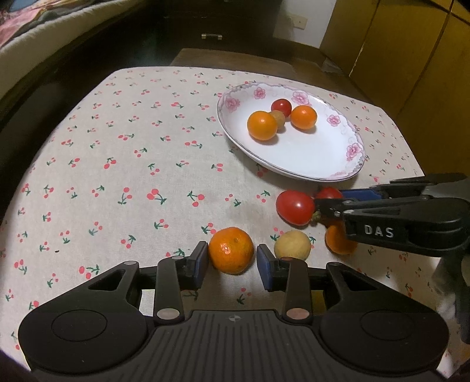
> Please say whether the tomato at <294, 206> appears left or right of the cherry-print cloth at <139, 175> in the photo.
Right.
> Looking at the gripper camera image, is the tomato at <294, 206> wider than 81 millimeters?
No.
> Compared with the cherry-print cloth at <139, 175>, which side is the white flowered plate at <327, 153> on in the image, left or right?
Right.
